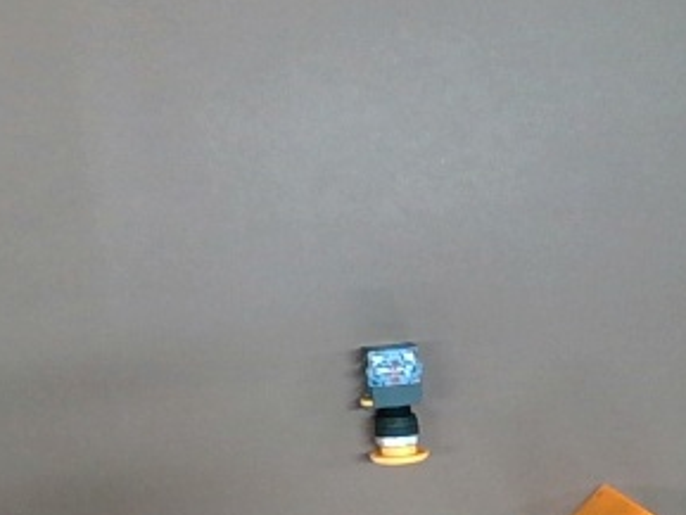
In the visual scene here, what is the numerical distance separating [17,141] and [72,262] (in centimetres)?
8.7

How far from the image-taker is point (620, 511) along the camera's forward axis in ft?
1.97

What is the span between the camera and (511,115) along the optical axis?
628mm

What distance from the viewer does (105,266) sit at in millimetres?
599

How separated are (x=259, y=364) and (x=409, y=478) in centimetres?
12.9

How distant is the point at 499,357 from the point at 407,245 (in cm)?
9.9

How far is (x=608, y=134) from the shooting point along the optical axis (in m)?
0.64

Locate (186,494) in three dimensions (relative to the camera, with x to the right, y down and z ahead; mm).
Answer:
(-107, 161, 608)

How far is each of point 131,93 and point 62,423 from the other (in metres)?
0.22

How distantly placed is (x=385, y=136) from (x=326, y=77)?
2.16 inches

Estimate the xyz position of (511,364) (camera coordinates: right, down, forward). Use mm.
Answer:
(112, 73, 632)

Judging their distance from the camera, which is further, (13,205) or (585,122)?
(585,122)

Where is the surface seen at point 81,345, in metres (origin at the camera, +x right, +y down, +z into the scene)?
(-0.175, 0.059, 0.598)

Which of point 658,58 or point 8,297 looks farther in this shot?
point 658,58

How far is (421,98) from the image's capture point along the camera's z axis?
0.62m

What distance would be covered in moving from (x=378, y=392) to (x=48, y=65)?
0.991 feet

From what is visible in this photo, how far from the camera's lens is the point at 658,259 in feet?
2.10

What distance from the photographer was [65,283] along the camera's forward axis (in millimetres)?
596

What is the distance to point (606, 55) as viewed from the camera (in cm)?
63.4

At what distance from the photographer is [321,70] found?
0.61 metres
